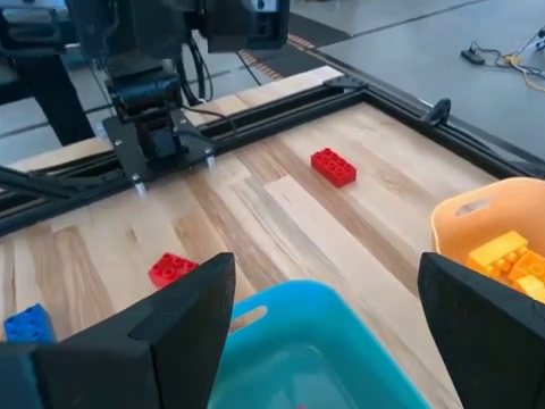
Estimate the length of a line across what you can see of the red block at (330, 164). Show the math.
Real span ≈ 6.5 cm
Edge pixels: (316, 152), (350, 181)
Apparent span = √((350 - 316)² + (181 - 152)²) = 45 px
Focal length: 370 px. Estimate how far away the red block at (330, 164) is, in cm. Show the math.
Depth = focal length × real span / apparent span = 370 × 6.5 / 45 = 53.4 cm
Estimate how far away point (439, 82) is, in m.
2.55
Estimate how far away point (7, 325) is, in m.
0.34
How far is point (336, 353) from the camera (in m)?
0.31
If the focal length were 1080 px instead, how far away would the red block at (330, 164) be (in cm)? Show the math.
Depth = focal length × real span / apparent span = 1080 × 6.5 / 45 = 156.0 cm
